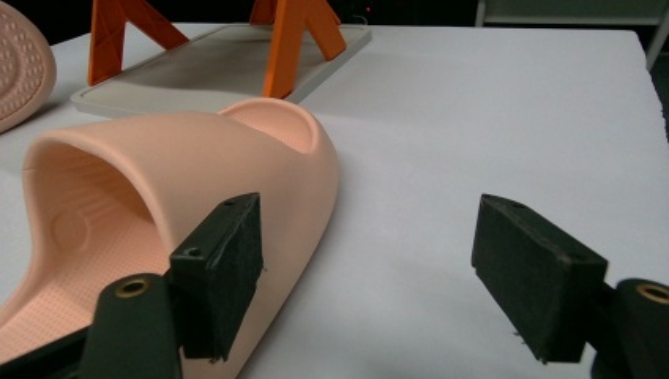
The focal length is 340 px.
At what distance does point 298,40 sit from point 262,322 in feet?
0.76

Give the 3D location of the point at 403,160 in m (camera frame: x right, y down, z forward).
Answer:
(0.046, -0.020, 0.227)

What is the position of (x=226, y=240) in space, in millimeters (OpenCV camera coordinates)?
(-23, 11, 74)

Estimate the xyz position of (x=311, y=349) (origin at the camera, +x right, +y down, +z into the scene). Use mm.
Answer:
(-9, 64, 138)

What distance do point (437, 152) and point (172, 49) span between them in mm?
382

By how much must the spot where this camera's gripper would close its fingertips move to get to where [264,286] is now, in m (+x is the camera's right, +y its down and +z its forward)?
(-0.033, 0.025, 0.005)

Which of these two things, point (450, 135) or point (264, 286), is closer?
point (264, 286)

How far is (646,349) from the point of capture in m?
0.05

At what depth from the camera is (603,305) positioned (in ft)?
0.21

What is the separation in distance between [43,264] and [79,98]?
0.28 metres

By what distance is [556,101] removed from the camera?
0.26 meters

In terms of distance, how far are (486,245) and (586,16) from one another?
2.05 metres

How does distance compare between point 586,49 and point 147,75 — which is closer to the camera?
point 586,49

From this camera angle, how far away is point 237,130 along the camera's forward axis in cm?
15.4

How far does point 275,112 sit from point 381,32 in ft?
0.95

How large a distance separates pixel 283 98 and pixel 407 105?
4.09 inches

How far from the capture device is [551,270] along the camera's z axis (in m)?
0.07

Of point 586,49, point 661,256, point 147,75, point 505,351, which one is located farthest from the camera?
point 147,75

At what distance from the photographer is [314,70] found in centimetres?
33.2

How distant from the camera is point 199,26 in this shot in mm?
580

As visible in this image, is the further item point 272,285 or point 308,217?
point 308,217

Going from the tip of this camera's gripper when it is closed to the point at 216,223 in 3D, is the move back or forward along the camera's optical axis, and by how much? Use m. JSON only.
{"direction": "back", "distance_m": 0.031}

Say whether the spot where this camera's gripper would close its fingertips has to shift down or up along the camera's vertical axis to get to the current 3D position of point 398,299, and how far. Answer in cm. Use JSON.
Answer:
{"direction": "down", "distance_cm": 4.0}

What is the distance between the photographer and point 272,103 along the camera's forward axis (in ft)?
0.70

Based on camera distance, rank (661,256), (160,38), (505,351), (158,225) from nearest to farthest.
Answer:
(158,225) → (505,351) → (661,256) → (160,38)

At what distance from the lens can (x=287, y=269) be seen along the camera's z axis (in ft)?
0.47

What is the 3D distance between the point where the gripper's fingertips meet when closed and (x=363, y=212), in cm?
8.2
